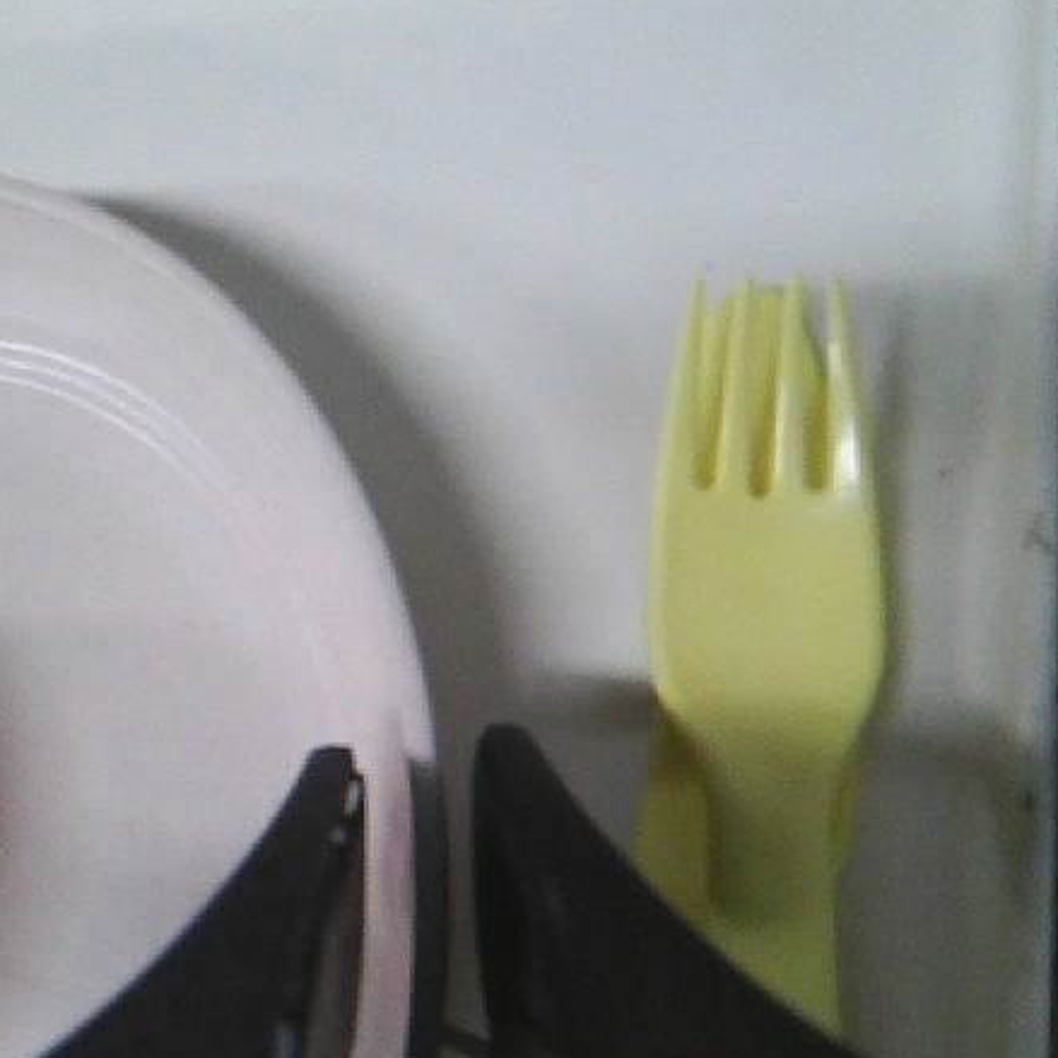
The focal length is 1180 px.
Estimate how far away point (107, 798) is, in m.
0.15
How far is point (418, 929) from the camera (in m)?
0.12
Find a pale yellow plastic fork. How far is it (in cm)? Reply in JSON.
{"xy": [760, 651], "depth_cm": 12.6}
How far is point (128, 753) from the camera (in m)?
0.15
